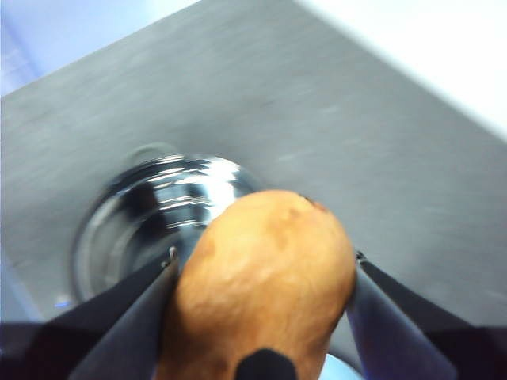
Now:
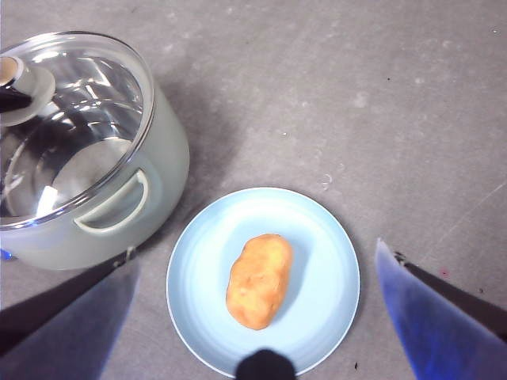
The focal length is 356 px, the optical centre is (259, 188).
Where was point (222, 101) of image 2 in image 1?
hidden
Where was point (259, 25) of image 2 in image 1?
[374, 169]
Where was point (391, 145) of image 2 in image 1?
hidden
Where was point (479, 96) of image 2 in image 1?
out of view
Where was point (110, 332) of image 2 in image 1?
on the gripper
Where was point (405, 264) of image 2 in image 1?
on the gripper
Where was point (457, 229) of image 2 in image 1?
out of view
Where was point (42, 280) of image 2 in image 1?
hidden
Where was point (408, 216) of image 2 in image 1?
out of view
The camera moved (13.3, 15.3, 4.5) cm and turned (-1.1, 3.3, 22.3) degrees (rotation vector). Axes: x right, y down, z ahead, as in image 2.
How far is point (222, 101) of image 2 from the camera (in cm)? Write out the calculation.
Match in image 1: hidden, so can't triangulate
Depth ≈ 51.3 cm
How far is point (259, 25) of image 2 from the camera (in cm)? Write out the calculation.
Match in image 1: (374, 169)
Lens distortion: small
Without the rotation = (374, 169) rotated by (1.1, -3.3, -22.3) degrees = (336, 125)
Parallax in y = 125 − 25 = 100 px
Pixels from centre = 125 − 188 = -63 px
Depth = (focal length × move down − pixels from centre × move ahead) ÷ parallax = (356 × 15.3 − (-63) × 4.5) ÷ 100 = (5446.8 − (-283.5)) ÷ 100 = 5730.3 ÷ 100 = 57.3 cm
